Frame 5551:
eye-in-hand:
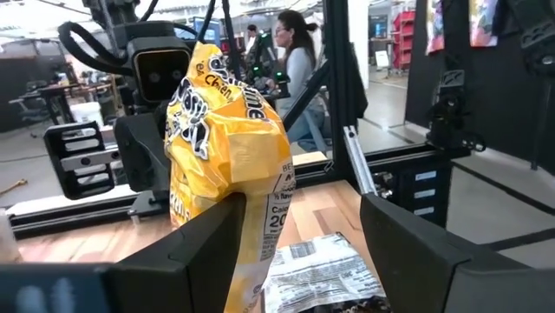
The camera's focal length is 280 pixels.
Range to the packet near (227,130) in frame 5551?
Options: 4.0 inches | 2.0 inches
4.0 inches
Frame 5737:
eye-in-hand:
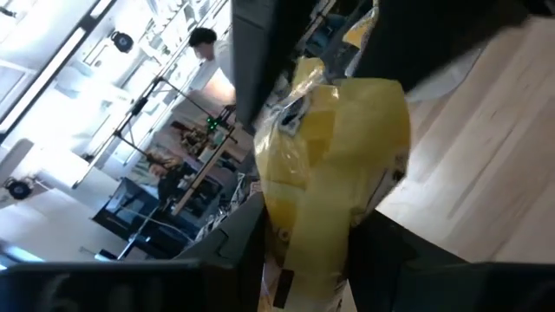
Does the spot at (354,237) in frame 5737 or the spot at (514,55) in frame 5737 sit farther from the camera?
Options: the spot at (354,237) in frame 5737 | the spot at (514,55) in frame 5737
the spot at (514,55) in frame 5737
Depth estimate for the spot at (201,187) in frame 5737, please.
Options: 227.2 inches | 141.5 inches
141.5 inches
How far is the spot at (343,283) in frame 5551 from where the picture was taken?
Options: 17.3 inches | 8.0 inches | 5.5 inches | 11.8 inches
11.8 inches
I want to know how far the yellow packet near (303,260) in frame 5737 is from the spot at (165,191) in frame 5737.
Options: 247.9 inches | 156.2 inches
156.2 inches
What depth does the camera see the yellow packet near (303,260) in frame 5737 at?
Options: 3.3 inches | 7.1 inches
3.3 inches
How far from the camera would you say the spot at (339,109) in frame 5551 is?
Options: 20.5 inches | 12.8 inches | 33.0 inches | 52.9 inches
20.5 inches
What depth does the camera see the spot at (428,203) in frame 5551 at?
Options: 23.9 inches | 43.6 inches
23.9 inches
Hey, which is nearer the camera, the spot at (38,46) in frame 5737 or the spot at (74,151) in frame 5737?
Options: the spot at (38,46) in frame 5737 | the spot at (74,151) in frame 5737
the spot at (38,46) in frame 5737
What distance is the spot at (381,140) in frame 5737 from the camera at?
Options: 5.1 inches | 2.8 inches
2.8 inches
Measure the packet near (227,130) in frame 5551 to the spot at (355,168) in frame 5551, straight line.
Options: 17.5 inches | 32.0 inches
17.5 inches
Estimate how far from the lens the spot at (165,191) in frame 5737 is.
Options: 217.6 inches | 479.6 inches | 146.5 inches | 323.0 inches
146.5 inches
